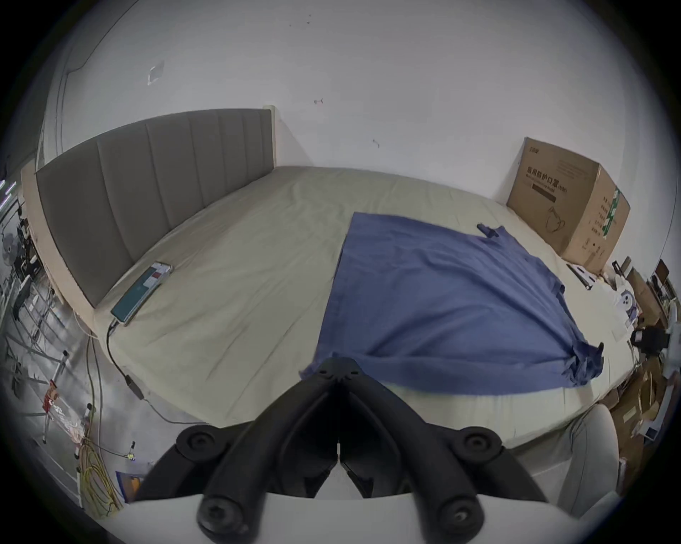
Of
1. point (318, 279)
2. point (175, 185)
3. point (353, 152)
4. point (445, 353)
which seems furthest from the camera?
point (353, 152)

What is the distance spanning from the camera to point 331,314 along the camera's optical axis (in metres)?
0.291

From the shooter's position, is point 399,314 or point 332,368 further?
point 399,314

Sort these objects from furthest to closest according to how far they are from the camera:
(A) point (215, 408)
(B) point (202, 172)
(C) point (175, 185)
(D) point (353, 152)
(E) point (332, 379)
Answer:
(D) point (353, 152) > (B) point (202, 172) > (C) point (175, 185) > (A) point (215, 408) > (E) point (332, 379)

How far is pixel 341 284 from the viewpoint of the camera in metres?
0.339

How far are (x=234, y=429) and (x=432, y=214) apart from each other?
2.332 ft

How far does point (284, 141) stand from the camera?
1005 millimetres

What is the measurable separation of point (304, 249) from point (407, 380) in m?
0.310

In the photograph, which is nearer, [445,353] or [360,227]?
[445,353]

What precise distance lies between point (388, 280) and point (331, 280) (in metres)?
0.101

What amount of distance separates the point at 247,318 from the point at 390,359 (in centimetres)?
20.9

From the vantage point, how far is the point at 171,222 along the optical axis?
455 mm

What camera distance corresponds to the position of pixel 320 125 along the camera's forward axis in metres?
0.928

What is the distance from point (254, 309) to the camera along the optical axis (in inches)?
11.29

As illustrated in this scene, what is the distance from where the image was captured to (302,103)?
85.1 cm

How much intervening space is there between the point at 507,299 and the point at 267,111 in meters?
1.253

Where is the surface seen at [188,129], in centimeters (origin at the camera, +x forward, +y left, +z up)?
(40.0, 46.9, 44.0)

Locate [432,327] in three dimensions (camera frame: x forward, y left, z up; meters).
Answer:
(0.277, -0.138, -0.083)

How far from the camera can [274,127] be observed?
3.101 ft

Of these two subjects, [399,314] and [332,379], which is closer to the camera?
[332,379]

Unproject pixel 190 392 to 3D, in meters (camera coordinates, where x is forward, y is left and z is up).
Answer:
(0.175, 0.186, -0.149)

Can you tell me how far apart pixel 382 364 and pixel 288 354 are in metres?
0.118

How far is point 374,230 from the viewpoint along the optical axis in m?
0.491
